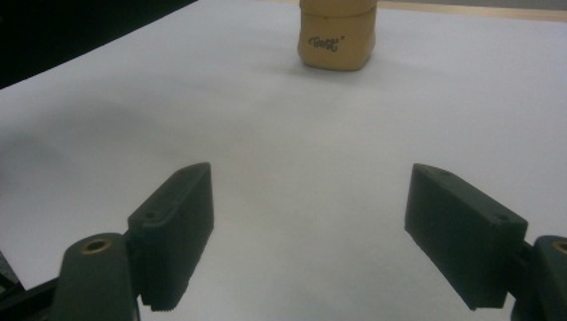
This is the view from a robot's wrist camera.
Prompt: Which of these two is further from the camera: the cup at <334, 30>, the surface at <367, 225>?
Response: The cup at <334, 30>.

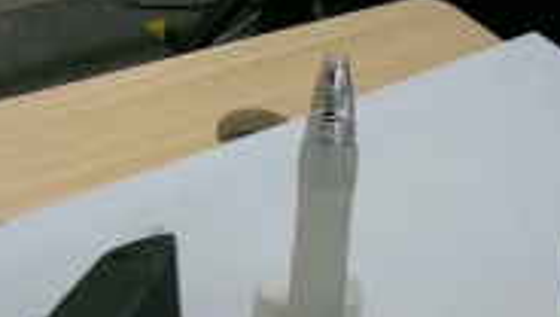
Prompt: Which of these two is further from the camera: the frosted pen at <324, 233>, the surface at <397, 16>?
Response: The surface at <397, 16>.

